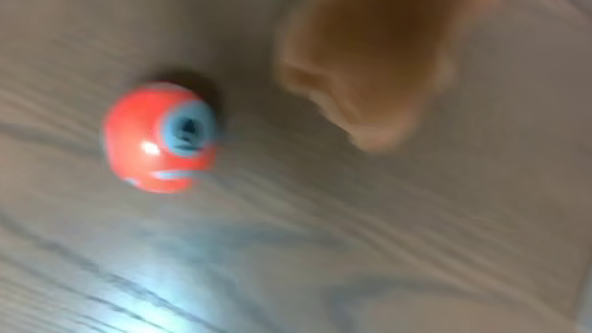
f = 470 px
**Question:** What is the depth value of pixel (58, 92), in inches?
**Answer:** 10.8 inches

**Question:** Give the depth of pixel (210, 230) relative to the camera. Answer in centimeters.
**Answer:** 28.5 centimeters

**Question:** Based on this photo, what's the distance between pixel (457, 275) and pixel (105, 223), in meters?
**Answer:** 0.223 meters

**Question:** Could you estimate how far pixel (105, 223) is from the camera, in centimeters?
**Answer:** 27.6 centimeters

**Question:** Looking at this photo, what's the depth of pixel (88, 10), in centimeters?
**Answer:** 27.7 centimeters

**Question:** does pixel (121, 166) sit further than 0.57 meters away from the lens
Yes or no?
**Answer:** no

